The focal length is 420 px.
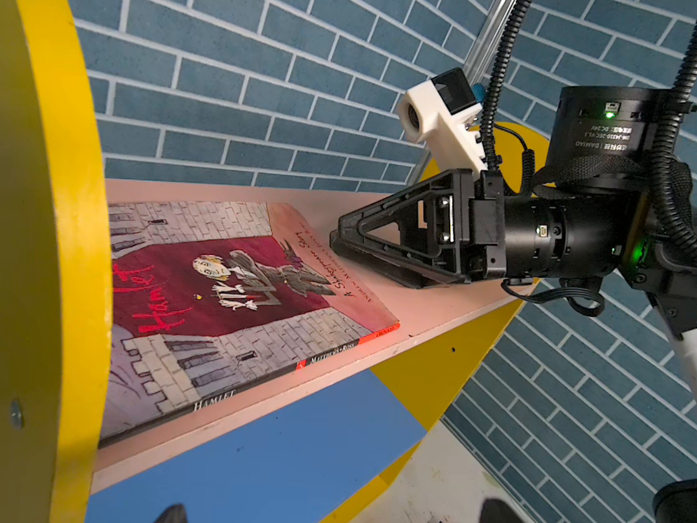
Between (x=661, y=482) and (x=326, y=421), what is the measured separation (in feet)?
1.927

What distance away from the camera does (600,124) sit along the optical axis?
25.7 centimetres

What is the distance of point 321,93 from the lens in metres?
0.640

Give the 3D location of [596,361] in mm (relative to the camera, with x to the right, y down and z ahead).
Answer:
(436, 166, 752)

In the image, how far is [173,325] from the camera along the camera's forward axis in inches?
8.01

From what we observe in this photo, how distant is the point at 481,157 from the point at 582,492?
2.484 ft

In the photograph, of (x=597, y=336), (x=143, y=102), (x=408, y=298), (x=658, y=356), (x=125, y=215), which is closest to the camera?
(x=125, y=215)

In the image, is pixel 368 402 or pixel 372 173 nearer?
pixel 368 402

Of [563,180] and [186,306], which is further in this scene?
[563,180]

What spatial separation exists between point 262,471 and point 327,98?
0.498 metres

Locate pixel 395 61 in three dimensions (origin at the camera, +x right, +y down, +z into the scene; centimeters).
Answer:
(7.6, -30.9, 71.2)

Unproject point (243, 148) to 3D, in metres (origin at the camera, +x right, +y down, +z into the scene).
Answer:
(-0.153, -0.149, 0.601)

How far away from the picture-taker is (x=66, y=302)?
0.106 metres

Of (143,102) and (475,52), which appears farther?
(475,52)

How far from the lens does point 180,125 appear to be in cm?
51.9

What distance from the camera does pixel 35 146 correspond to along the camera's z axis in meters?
0.104

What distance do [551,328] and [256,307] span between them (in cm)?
70.9

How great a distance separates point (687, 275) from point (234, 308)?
10.37 inches

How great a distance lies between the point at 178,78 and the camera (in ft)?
1.594

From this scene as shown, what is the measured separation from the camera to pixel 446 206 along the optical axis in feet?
0.872

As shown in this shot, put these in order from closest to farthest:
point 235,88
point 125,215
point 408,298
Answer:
point 125,215
point 408,298
point 235,88

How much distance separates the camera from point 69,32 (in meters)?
0.106

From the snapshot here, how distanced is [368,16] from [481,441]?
795 millimetres
